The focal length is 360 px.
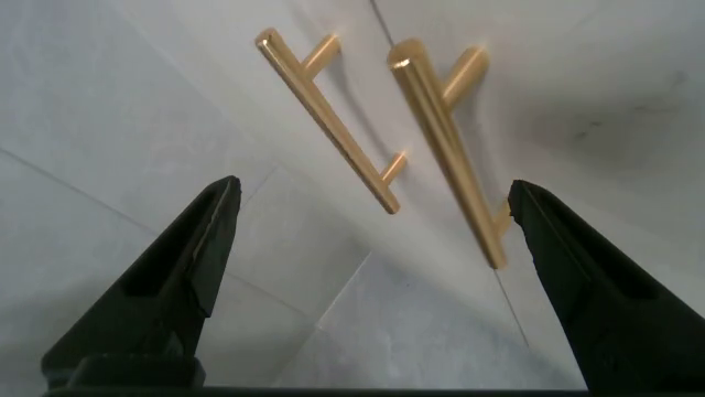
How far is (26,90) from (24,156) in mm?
77

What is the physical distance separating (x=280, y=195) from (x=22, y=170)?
0.358 metres

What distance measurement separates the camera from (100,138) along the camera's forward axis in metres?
0.454

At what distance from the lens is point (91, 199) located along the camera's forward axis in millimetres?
481

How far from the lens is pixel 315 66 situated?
179 millimetres

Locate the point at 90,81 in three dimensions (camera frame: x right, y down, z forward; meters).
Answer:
(-0.308, -0.137, 0.421)

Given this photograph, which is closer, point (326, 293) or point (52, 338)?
point (52, 338)

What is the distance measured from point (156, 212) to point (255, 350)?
1.281 feet

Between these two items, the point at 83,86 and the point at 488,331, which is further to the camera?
the point at 488,331

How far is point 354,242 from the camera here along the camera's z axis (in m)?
0.844

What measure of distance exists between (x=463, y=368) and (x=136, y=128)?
0.690 meters

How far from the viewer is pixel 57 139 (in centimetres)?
42.9

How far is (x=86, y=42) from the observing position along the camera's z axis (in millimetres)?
403

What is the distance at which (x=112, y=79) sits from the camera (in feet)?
1.421

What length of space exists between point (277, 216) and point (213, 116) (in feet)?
0.758

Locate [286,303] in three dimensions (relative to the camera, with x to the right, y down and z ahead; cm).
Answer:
(-14.0, 23.1, 77.7)

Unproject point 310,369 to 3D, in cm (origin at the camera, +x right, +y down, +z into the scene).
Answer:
(-9.9, 41.1, 85.1)

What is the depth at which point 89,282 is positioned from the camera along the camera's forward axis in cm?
51.8

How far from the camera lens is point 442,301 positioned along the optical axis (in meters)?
0.777

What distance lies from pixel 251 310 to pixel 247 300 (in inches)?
1.13
